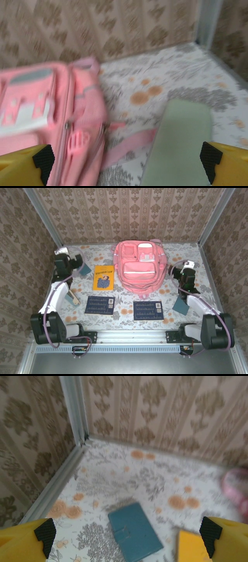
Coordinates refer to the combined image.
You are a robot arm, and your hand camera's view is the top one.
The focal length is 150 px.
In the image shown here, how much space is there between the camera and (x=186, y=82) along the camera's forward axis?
34.8cm

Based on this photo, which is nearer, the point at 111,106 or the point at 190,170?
the point at 190,170

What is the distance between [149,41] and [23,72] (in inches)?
14.16

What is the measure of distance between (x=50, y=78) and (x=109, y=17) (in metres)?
0.225

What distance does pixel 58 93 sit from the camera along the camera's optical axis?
31.7cm

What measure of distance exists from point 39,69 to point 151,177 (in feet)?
1.097

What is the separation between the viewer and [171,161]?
19.8cm

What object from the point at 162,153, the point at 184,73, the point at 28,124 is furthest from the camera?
the point at 184,73

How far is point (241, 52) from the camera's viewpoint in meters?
0.362

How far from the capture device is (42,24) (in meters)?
0.394

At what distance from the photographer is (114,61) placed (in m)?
0.462

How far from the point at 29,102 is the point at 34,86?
45mm

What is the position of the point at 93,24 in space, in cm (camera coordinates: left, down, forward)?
(8.8, -18.7, 41.4)

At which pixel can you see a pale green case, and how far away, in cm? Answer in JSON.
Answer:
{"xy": [178, 143], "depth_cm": 21.1}

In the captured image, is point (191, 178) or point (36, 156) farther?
point (191, 178)

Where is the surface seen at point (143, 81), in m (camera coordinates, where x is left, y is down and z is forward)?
(-0.045, -0.028, 0.375)

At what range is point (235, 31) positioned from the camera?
1.198 ft

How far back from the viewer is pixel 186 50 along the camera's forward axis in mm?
436

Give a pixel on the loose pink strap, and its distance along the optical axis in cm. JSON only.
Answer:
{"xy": [131, 140], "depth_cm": 27.2}
